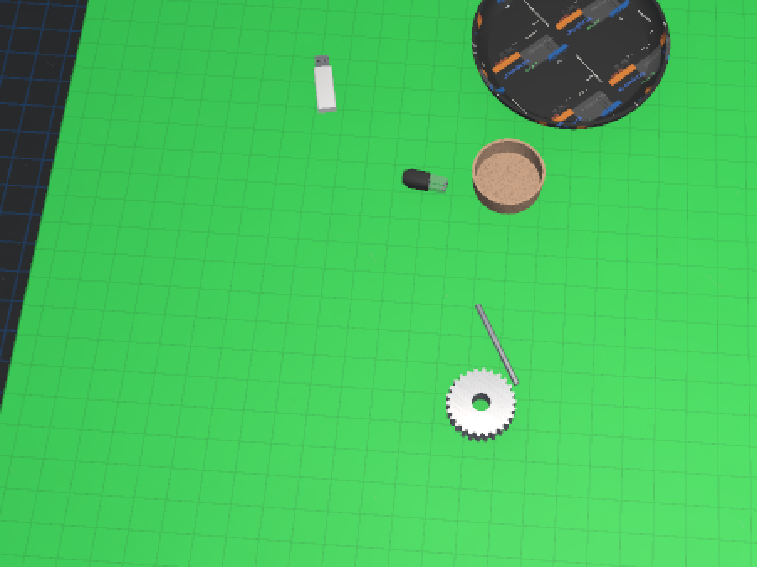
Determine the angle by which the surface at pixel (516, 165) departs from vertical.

89 deg

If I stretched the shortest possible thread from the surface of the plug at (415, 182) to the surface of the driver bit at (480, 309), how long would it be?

10.0cm

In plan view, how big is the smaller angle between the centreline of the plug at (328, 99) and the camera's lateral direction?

84 deg

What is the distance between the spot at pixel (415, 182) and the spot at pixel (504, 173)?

7.5cm

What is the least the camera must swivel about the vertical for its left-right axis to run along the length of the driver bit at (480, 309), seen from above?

67 deg

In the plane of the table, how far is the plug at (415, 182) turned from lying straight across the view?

14 deg

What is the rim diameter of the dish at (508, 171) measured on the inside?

5.5cm

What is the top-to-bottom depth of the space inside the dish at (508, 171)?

1.7cm

